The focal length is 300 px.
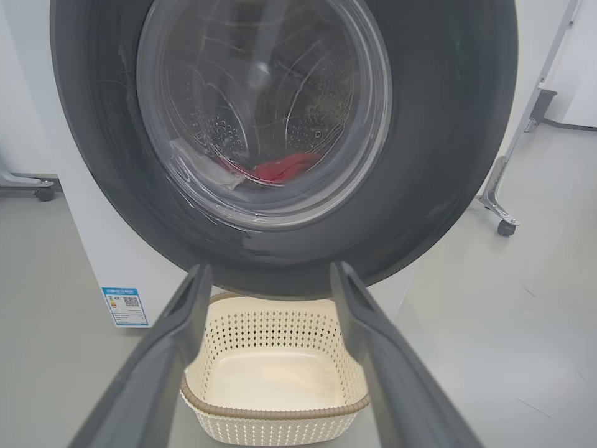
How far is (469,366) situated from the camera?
590 millimetres

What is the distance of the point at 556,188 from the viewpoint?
1481 millimetres

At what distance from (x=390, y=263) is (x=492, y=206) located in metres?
0.958

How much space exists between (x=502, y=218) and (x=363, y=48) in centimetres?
92.9

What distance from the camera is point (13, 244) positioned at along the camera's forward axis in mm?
684

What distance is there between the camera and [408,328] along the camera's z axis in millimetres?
650

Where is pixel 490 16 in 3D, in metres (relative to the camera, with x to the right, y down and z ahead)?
(0.145, -0.157, 0.242)

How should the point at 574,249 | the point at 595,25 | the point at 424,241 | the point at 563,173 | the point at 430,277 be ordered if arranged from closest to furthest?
the point at 424,241, the point at 430,277, the point at 574,249, the point at 563,173, the point at 595,25

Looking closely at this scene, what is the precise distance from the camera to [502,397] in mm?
545

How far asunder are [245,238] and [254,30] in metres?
0.260

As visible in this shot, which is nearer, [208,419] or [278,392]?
[208,419]

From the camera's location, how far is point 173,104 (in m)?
0.393

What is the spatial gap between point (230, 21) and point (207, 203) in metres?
0.227

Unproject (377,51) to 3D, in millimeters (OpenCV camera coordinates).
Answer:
(91, -201, 367)

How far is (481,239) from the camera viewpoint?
3.282ft

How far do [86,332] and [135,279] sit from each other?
0.497ft

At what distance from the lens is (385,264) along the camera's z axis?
0.354 meters

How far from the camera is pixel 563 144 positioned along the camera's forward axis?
91.99 inches

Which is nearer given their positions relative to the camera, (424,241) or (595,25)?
(424,241)

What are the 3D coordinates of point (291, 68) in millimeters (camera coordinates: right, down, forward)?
(-8, -200, 398)

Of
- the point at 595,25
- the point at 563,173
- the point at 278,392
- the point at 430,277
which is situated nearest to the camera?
the point at 278,392

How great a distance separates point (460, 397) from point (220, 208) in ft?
1.693

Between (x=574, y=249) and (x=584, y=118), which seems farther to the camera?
(x=584, y=118)
